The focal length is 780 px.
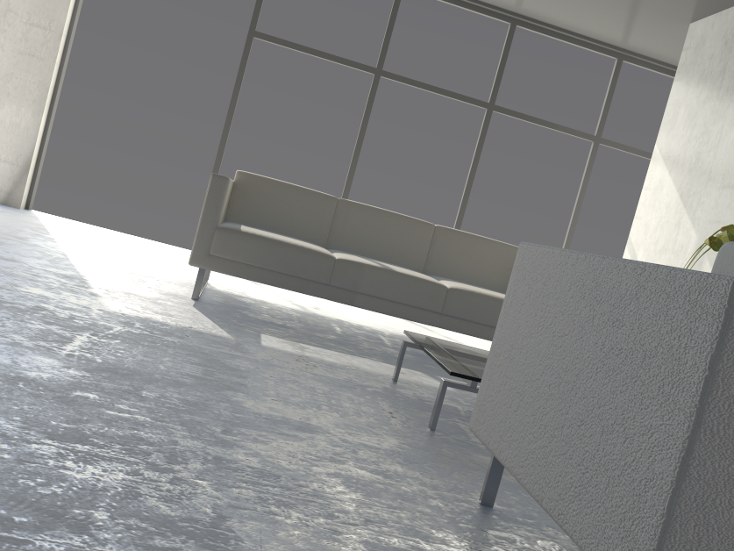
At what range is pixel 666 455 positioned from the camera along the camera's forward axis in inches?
39.0

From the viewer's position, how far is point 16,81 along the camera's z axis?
5631 mm

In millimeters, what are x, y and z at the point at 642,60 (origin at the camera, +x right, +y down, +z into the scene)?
(2289, -1789, 6433)

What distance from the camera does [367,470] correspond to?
1773 millimetres

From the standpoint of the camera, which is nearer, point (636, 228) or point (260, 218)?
point (260, 218)

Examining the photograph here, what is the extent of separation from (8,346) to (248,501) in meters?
0.95

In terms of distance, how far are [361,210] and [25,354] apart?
2520 mm

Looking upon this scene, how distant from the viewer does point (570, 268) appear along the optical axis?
56.0 inches

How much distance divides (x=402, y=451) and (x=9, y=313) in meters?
1.27

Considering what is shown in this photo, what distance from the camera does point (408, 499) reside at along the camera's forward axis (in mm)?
1650

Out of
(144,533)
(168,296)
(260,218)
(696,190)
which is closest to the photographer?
(144,533)

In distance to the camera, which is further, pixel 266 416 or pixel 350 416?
pixel 350 416

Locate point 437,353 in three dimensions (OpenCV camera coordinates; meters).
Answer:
(0.23, 0.26, 2.60)

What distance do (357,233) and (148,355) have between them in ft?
6.97

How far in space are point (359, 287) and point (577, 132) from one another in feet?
11.5

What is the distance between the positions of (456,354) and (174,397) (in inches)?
42.6

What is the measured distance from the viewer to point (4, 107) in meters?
5.64

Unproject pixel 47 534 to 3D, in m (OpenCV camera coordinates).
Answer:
(-0.45, 0.36, 1.10)

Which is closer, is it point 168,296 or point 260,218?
point 168,296

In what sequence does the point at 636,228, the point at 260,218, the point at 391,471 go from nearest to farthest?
the point at 391,471 < the point at 260,218 < the point at 636,228

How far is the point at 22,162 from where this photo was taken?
5691 millimetres

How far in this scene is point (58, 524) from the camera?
1.14 m

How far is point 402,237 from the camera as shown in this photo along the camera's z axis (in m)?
4.33
